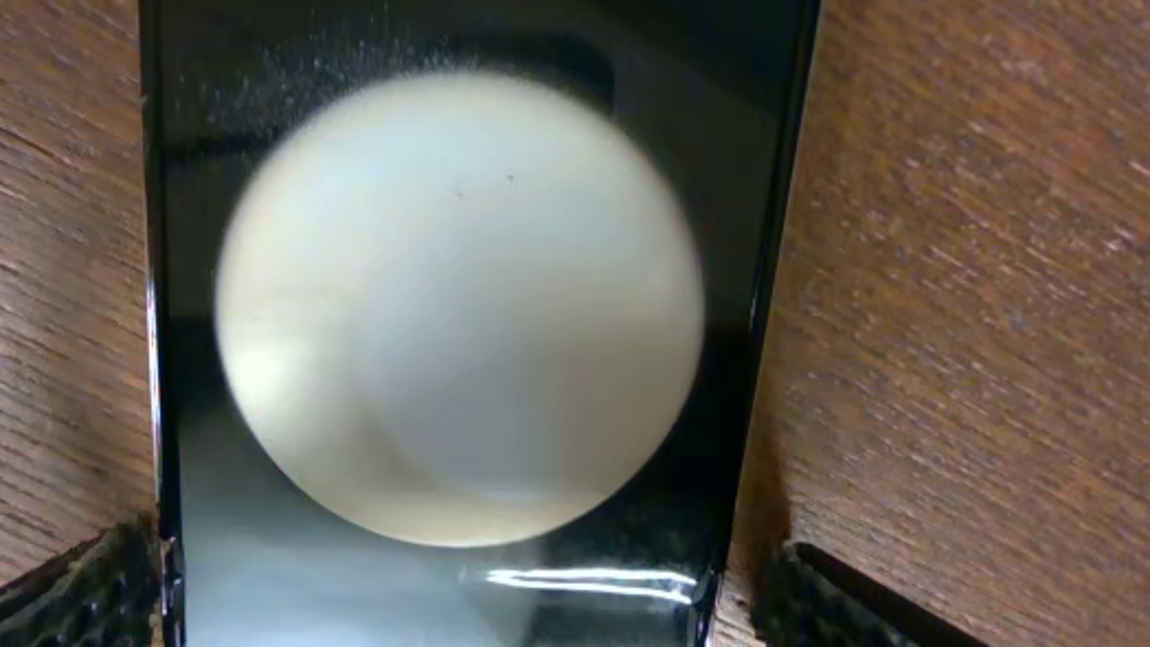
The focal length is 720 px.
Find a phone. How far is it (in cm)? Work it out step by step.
Pixel: (330, 619)
Opposite edges: (150, 324), (764, 324)
Size in pixels = 764 - 150 = 614 px
Real size ≈ 7.5 cm
Depth = focal length * real size / size in pixels = 720 * 7.5 / 614 = 8.8 cm
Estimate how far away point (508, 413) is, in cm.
8.3
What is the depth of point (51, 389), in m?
0.097
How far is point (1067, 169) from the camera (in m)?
0.091
